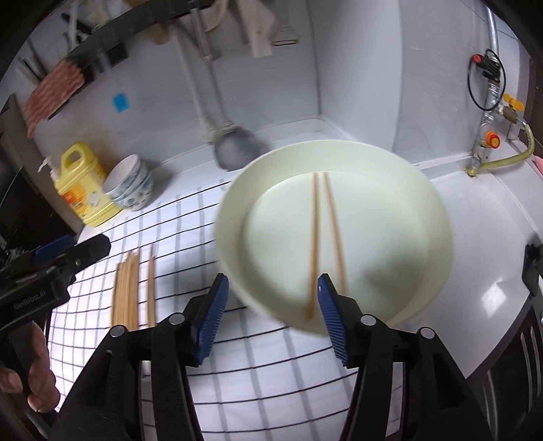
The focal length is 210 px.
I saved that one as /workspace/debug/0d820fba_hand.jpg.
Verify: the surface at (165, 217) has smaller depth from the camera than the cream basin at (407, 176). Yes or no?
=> No.
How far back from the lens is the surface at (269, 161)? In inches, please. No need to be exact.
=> 12 inches.
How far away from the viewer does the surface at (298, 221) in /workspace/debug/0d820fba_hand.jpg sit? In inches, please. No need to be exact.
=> 11 inches.
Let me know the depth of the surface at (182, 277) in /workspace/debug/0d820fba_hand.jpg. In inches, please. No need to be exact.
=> 11 inches.
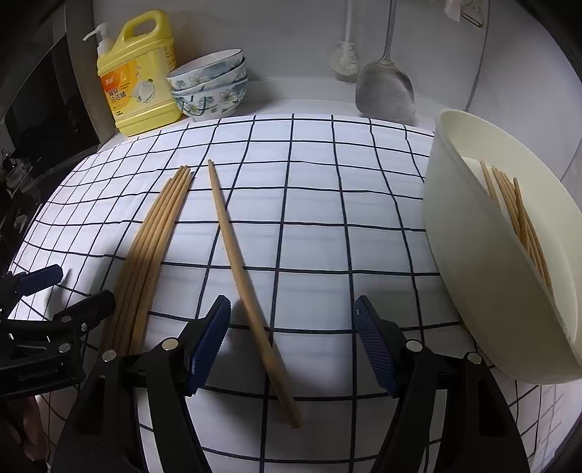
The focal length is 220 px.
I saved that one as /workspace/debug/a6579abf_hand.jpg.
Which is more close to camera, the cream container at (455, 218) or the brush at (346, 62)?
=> The cream container.
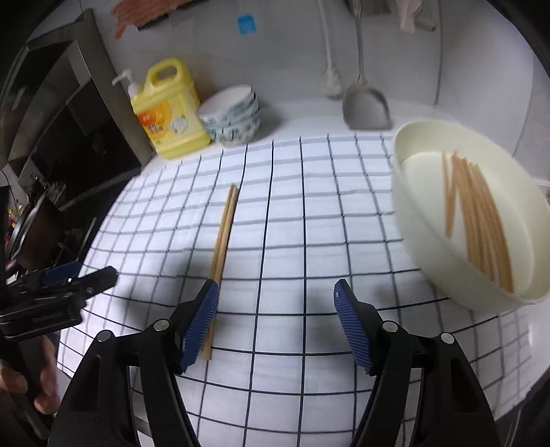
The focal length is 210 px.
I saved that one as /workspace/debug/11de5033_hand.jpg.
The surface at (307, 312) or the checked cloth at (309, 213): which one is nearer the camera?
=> The surface at (307, 312).
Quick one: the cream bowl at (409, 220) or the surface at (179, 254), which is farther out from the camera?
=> The surface at (179, 254).
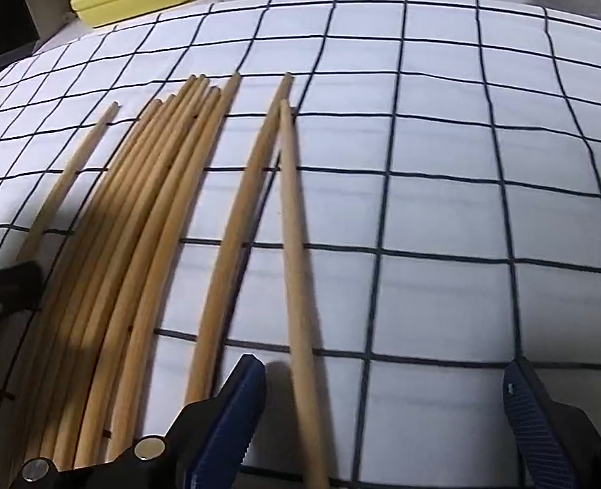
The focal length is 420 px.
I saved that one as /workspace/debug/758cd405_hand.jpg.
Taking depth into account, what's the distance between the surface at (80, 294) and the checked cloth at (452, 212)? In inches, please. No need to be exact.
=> 6 inches.
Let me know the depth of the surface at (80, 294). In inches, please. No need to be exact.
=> 6 inches.
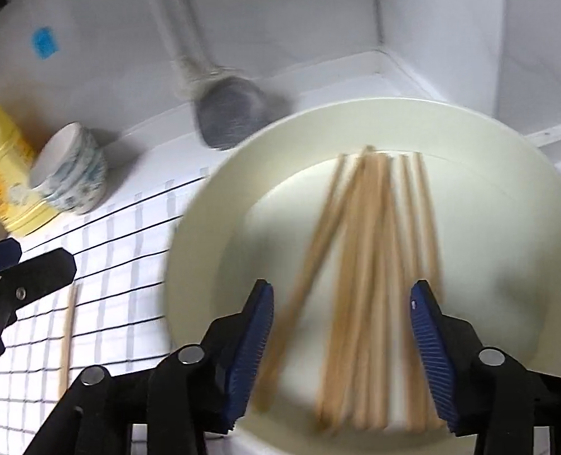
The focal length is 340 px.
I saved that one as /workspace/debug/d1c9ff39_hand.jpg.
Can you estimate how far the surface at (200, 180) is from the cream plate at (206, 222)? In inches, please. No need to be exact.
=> 5 inches.
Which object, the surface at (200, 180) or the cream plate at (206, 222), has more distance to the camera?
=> The surface at (200, 180).
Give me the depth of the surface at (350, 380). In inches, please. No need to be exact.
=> 8 inches.
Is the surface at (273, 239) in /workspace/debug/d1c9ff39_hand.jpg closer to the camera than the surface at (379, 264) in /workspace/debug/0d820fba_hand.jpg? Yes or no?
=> No.
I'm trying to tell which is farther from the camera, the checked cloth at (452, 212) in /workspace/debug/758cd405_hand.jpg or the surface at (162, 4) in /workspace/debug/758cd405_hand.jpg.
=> The surface at (162, 4) in /workspace/debug/758cd405_hand.jpg.
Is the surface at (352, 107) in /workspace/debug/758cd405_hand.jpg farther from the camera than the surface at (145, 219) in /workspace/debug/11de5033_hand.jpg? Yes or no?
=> No.
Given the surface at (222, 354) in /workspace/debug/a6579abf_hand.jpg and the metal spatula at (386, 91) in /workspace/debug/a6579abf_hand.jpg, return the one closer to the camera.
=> The surface at (222, 354) in /workspace/debug/a6579abf_hand.jpg.
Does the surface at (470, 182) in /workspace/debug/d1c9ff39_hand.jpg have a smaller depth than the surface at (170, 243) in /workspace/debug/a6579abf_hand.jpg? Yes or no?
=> No.
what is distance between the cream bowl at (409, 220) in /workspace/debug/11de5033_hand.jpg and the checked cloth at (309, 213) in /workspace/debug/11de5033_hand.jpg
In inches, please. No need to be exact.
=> 5 inches.
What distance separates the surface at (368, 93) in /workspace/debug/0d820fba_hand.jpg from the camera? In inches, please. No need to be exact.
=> 10 inches.
